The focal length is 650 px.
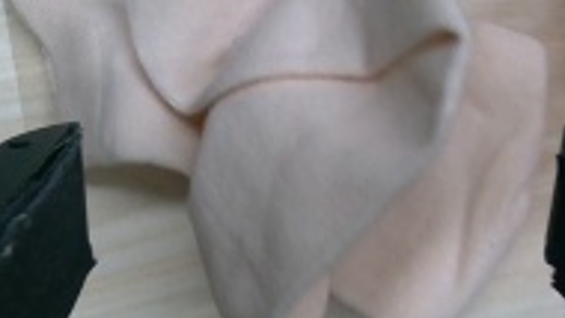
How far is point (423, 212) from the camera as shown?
0.172 m

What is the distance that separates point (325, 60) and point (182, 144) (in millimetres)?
43

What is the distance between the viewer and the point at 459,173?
0.178 metres

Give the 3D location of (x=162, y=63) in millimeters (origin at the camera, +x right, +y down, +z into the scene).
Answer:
(-30, -24, 160)

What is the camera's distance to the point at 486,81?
0.590ft

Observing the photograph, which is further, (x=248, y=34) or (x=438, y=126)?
(x=248, y=34)

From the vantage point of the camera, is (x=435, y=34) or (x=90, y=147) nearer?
(x=435, y=34)

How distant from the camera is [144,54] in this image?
16.1 cm

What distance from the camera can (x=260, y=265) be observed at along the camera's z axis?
13.1 centimetres

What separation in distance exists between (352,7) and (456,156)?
0.189ft

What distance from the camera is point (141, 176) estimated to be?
17.2 cm

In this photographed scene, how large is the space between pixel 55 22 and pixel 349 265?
3.99 inches

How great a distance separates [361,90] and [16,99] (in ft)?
0.315

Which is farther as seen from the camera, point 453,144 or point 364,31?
point 453,144

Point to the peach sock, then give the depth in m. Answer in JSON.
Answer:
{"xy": [289, 87], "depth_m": 0.139}

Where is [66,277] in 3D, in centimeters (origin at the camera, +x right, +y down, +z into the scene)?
(-2.9, 1.6, 8.8)

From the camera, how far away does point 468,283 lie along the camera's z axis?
171 millimetres

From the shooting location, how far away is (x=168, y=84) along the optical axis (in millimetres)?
159
